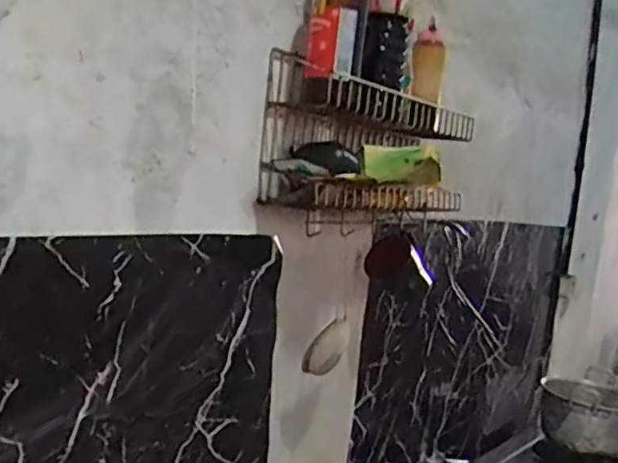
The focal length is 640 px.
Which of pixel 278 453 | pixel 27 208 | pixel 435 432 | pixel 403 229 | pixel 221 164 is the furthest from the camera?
pixel 435 432

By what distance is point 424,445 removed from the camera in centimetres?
129.0

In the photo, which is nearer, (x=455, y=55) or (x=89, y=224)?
(x=89, y=224)

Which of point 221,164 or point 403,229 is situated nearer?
point 221,164

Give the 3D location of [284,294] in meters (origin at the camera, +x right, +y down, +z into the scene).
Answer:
(-0.033, 0.085, 0.865)

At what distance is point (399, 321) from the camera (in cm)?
113.2

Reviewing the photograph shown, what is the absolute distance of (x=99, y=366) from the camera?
669 millimetres

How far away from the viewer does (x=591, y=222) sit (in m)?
1.611

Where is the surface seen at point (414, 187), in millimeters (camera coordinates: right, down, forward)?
(149, -61, 899)

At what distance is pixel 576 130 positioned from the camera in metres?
1.536

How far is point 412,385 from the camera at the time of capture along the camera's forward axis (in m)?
1.221

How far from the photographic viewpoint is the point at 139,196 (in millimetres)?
674

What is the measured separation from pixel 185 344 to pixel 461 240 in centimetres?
67.1

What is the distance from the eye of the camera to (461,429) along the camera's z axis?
4.530 feet

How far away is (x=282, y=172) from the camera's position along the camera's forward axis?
79.1 centimetres

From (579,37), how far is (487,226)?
0.499 meters

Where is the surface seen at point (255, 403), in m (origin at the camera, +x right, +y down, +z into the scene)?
(-0.070, 0.225, 0.835)

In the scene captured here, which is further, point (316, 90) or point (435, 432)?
point (435, 432)

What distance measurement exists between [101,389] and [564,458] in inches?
46.12

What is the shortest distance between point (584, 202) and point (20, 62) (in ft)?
4.770

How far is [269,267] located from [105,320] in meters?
0.237

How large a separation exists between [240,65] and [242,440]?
1.553 ft

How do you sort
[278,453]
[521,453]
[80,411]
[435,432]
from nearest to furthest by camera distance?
[80,411], [278,453], [435,432], [521,453]
